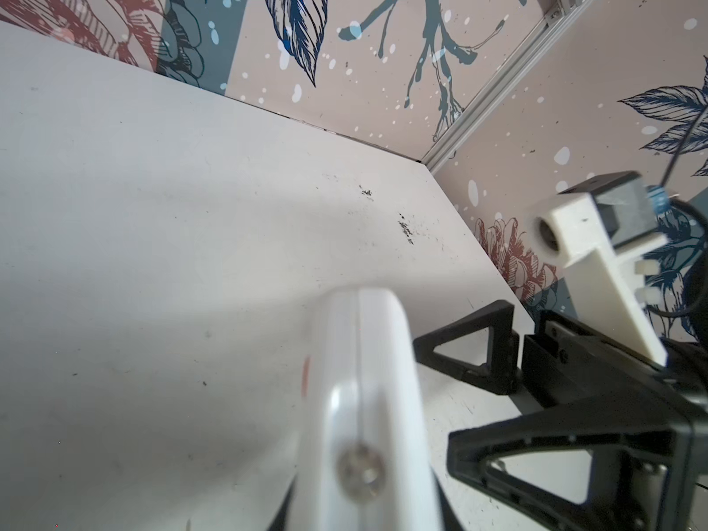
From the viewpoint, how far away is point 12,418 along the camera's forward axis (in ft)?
0.50

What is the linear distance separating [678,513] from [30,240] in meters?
0.35

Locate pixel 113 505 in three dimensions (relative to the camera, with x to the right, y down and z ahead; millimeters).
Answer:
(-121, 113, 156)

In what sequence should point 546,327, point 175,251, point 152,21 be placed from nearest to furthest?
point 546,327, point 175,251, point 152,21

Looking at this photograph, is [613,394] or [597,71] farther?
[597,71]

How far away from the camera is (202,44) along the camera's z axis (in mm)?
391

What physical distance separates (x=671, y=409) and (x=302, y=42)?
53.8 cm

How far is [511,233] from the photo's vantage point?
2.338 ft

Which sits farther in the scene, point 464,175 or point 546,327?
point 464,175

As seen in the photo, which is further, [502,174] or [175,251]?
[502,174]

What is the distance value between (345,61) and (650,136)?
0.57 meters

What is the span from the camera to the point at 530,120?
2.184 ft

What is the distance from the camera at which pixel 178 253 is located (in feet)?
0.82

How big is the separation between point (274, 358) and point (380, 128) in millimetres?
568

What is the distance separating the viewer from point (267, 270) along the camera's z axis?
29.3 cm

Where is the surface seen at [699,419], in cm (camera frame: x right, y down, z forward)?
(11.7, 4.9, 9.9)

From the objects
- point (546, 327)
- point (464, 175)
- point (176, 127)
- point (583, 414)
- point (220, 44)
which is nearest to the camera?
point (583, 414)

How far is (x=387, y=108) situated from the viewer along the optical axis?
631 mm

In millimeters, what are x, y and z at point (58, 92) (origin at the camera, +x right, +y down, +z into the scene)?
(-260, -142, 267)

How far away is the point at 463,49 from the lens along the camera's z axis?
0.60m

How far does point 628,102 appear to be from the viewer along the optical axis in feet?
1.79

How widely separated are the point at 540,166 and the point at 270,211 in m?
0.62

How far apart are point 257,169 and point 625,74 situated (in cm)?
69.7
